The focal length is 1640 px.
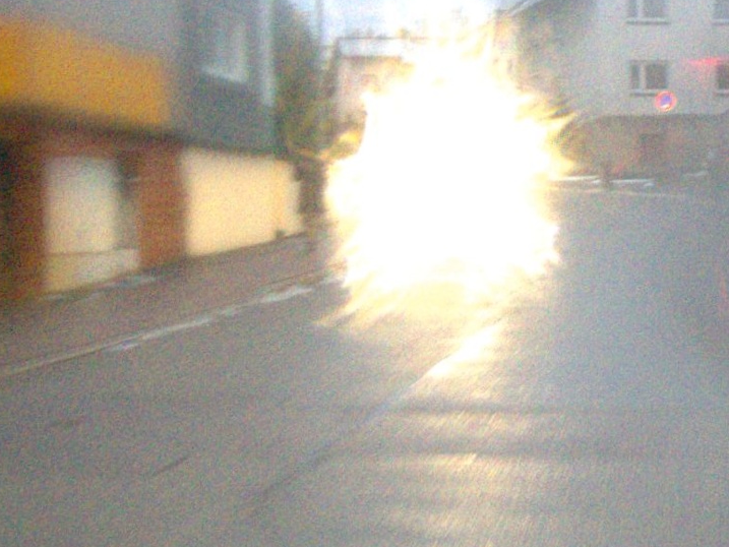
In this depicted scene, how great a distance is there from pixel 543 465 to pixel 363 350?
488 centimetres

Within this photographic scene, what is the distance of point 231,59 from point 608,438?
59.4 ft

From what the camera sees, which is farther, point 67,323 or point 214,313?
point 214,313

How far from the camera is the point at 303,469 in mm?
8188

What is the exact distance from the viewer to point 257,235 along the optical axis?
86.6ft

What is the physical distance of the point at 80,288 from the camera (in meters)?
18.7

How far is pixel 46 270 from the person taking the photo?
61.1 ft

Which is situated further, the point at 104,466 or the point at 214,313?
the point at 214,313

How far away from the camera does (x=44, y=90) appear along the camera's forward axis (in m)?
19.2

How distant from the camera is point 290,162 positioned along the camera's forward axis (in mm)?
28804

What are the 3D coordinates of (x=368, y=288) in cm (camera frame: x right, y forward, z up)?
(6, 1882, -15)

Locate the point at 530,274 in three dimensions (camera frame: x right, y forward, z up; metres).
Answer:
(1.92, 19.10, -0.01)

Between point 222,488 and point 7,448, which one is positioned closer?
point 222,488

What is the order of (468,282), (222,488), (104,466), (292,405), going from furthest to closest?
(468,282)
(292,405)
(104,466)
(222,488)

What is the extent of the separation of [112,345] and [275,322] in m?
1.81

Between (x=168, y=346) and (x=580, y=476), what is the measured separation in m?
6.44

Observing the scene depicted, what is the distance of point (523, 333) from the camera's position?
13058mm

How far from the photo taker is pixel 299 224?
29.7 meters

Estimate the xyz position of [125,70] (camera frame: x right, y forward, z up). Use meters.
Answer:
(-3.06, 21.45, 2.50)

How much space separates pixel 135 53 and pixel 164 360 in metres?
10.1

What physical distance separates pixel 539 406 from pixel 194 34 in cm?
1500

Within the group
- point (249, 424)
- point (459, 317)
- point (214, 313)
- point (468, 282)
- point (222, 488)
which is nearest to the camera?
point (222, 488)

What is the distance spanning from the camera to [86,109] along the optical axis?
66.8 feet
